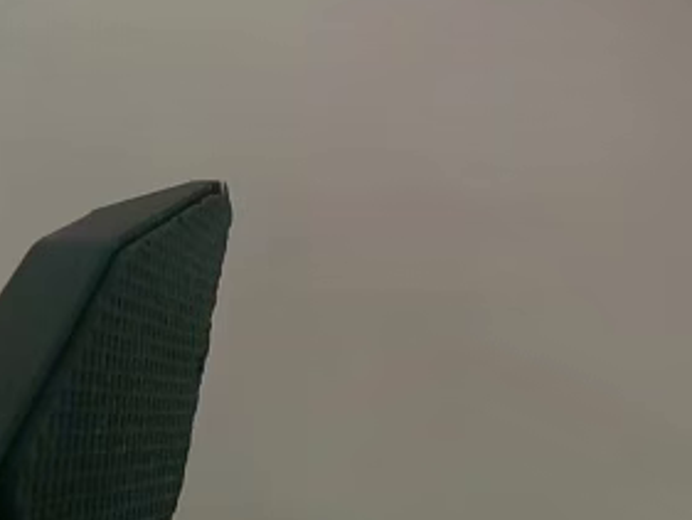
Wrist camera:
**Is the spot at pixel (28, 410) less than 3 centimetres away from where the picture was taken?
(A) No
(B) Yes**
(A) No

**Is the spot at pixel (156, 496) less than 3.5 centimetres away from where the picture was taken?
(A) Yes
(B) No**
(B) No

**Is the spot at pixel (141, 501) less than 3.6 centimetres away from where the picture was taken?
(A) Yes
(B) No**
(B) No

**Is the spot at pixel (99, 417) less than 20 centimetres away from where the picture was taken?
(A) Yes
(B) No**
(A) Yes

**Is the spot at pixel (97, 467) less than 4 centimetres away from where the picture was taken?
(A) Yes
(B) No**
(B) No

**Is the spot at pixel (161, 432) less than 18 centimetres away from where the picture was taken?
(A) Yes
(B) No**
(A) Yes

